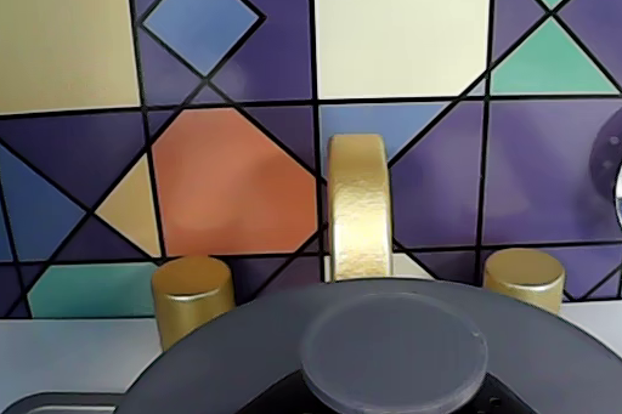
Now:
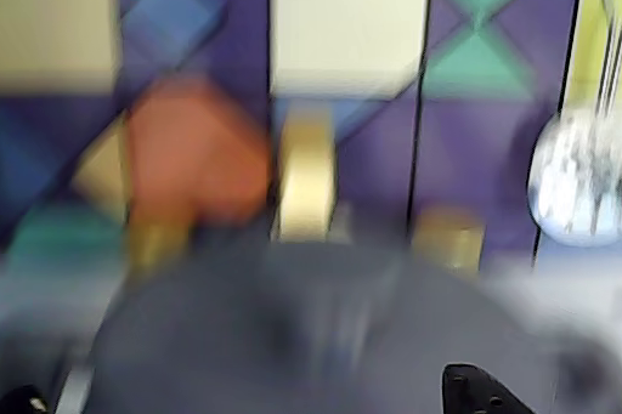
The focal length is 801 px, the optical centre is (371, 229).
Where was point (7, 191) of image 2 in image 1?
[27, 231]
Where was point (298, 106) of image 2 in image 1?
[346, 123]
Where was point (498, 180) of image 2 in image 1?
[578, 193]
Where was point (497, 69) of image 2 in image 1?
[572, 66]
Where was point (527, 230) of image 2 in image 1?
[613, 249]
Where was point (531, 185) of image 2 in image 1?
[617, 197]
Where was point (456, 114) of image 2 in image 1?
[527, 120]
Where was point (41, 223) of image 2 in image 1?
[66, 266]
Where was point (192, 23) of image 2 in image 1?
[221, 31]
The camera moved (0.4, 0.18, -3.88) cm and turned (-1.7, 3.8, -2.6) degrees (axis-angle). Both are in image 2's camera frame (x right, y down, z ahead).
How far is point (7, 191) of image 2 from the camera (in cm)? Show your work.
In image 1: (27, 231)
Lens distortion: too large to triangulate
Depth ~ 30.4 cm
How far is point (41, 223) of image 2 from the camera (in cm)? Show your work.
In image 1: (66, 266)
Lens distortion: too large to triangulate
Depth ~ 31.2 cm
